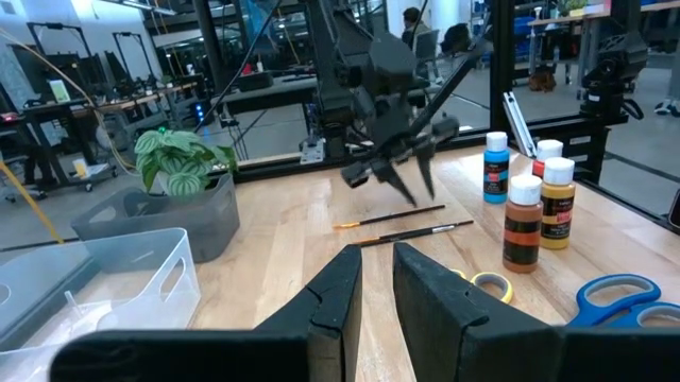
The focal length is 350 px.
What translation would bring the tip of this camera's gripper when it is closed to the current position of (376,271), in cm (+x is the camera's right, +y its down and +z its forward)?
(2.9, 6.9, 28.7)

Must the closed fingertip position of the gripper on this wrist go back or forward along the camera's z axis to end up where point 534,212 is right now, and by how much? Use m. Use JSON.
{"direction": "forward", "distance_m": 0.219}

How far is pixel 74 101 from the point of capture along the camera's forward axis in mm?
3401

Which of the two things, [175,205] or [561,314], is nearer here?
[561,314]

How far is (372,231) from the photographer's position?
482 mm

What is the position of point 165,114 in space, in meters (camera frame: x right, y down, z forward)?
(-2.053, -0.934, 3.951)

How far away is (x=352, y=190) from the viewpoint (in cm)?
62.6

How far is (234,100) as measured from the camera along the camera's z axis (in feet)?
4.16

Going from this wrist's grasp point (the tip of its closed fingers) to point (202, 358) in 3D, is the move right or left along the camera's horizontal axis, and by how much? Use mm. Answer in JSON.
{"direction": "left", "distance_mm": 25}

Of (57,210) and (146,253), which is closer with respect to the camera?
(146,253)

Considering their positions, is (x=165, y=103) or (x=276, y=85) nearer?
(x=276, y=85)

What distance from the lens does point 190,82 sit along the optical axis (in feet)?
13.39

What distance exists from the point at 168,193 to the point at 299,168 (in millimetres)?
267

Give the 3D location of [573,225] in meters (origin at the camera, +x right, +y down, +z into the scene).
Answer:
(0.282, 0.038, 0.417)

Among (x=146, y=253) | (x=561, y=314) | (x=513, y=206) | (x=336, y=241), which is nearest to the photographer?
(x=561, y=314)

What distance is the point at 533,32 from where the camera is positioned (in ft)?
13.16

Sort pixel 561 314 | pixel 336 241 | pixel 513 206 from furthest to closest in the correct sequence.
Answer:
pixel 336 241
pixel 513 206
pixel 561 314

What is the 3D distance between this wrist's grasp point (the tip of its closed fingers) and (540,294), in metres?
0.29

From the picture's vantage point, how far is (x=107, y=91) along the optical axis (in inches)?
146.74

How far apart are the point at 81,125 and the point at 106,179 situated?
1.946 feet

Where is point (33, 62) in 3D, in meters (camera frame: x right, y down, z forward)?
(-3.065, -1.317, 3.375)

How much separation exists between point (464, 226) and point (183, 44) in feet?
15.25

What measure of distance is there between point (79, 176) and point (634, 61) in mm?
4354

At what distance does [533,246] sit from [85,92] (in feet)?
14.04

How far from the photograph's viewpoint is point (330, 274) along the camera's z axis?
0.268 feet

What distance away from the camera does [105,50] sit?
3.79 meters

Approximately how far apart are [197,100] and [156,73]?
0.59 metres
